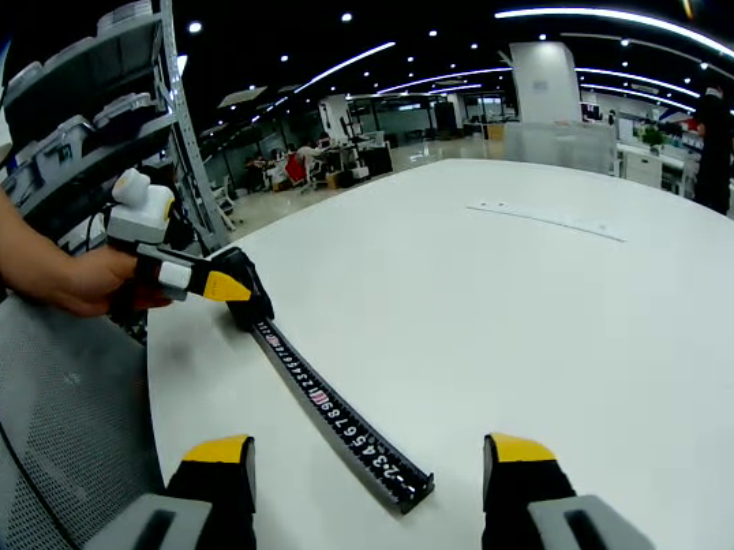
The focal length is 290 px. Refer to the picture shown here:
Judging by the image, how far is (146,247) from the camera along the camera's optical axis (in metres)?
0.232

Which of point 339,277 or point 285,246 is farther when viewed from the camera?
point 285,246

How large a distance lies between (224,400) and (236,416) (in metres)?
0.029

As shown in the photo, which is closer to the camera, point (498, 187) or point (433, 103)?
point (498, 187)

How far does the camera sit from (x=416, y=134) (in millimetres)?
5849

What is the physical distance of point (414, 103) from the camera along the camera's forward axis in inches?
224.53

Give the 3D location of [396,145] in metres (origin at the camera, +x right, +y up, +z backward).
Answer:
(0.621, 2.827, -5.806)

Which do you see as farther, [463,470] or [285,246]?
[285,246]

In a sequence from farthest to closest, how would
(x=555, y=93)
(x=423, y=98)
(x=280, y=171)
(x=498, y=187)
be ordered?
1. (x=423, y=98)
2. (x=280, y=171)
3. (x=555, y=93)
4. (x=498, y=187)

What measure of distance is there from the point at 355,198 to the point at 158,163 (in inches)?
53.41

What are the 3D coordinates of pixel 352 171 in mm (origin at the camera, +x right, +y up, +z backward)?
(-222, 1613, -4276)

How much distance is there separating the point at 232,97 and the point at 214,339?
19.022ft

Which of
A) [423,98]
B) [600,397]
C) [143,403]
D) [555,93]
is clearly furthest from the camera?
[423,98]

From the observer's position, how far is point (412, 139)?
5.879m

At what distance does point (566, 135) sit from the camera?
0.826 metres

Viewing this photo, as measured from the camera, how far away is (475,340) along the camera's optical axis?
0.225 meters

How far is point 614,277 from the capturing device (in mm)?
246

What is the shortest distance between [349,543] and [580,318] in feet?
0.843

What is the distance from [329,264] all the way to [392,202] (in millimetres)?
293

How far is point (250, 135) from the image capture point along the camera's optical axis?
548.0 cm

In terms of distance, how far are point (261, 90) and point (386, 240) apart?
19.105 ft

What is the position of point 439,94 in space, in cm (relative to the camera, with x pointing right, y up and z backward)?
(162.5, 416.1, -552.7)

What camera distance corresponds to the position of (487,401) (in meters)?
0.170
